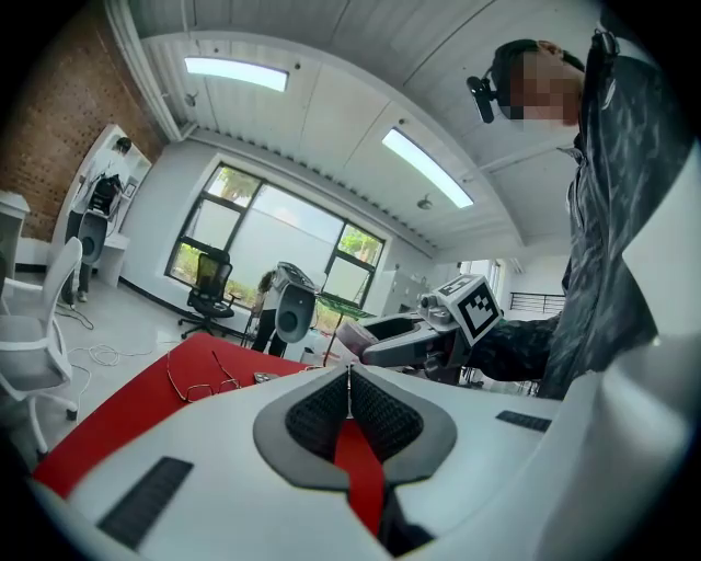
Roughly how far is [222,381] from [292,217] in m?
3.00

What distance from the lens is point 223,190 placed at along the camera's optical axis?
91.59 inches

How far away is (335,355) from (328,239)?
82.66 inches

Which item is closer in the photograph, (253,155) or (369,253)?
(253,155)

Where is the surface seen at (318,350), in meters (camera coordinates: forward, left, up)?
(2.506, 0.487, -1.087)

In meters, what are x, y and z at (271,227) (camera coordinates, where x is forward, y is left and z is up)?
(2.694, 1.374, 0.971)

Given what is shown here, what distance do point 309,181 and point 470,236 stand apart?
3040 millimetres

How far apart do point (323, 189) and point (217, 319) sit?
106.18 inches

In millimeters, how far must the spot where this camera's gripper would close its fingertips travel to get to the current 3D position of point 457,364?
155

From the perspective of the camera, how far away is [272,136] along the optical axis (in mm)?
1860

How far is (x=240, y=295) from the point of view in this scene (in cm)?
251.0

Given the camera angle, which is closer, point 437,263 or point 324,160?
point 324,160

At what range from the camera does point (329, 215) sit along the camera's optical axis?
3084 millimetres

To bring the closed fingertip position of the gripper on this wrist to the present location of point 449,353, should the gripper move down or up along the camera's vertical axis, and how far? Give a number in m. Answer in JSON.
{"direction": "down", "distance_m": 0.037}

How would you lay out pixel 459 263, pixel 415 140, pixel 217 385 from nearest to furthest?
pixel 217 385 < pixel 415 140 < pixel 459 263

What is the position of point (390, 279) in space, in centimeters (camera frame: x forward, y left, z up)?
(279.3, -71.8, 3.6)

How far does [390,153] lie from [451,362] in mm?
2342

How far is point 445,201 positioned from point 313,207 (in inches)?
89.98

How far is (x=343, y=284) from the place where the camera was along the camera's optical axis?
10.545 ft

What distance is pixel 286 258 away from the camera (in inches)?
110.39

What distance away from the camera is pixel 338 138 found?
1.72 m

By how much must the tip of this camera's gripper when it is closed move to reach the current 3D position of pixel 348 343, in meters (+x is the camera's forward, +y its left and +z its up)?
(0.095, 0.008, -0.026)

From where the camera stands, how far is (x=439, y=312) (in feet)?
0.68

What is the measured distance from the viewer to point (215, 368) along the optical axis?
1.081 ft

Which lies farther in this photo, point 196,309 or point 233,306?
point 233,306

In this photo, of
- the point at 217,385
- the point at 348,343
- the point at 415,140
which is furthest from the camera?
the point at 415,140

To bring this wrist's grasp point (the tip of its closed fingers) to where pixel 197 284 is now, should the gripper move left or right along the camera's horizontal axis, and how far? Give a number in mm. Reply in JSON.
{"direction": "left", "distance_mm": 1980}
